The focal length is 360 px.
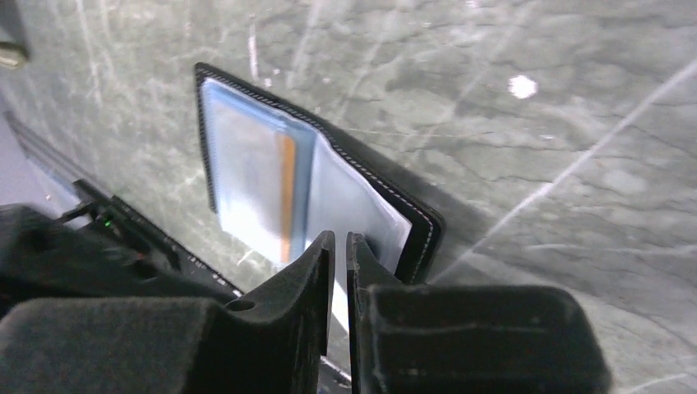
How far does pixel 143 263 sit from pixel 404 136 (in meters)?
0.11

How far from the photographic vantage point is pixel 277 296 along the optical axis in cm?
8.1

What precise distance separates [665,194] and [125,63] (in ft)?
0.97

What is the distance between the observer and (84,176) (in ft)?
1.41

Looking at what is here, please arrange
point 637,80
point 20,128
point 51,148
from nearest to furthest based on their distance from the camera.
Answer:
1. point 637,80
2. point 51,148
3. point 20,128

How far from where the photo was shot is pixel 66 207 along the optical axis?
55.0cm

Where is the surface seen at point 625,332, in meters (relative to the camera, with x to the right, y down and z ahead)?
(0.094, 0.048, 0.123)

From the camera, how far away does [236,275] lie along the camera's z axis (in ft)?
0.98

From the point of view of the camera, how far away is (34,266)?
3.97 inches

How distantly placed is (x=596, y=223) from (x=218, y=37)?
17.9 cm

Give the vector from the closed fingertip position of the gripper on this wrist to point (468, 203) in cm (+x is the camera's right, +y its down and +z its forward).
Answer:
(4.9, -1.5, -1.4)

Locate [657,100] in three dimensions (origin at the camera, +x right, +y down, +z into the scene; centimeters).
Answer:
(7.7, -2.4, 9.0)

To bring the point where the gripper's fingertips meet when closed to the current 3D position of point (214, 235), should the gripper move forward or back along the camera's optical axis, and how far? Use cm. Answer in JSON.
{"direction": "forward", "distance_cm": 13.5}

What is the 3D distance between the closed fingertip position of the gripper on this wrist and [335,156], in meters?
0.04

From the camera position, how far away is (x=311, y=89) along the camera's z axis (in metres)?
0.15

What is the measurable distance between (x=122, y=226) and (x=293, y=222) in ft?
0.99

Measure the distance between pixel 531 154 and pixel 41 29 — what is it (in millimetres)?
389

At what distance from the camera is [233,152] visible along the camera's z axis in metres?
0.19

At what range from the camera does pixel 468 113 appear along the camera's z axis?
0.12 metres

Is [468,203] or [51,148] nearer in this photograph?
[468,203]

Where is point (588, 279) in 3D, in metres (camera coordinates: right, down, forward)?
(0.081, 0.029, 0.122)

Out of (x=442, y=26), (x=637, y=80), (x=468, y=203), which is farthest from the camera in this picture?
(x=468, y=203)

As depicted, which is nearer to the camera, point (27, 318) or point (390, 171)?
point (27, 318)

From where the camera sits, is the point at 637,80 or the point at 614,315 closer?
the point at 637,80

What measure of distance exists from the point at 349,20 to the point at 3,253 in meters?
0.13

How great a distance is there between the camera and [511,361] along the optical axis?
0.100 feet

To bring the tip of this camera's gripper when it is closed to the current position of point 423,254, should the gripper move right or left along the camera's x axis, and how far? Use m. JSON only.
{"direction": "right", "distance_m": 0.034}
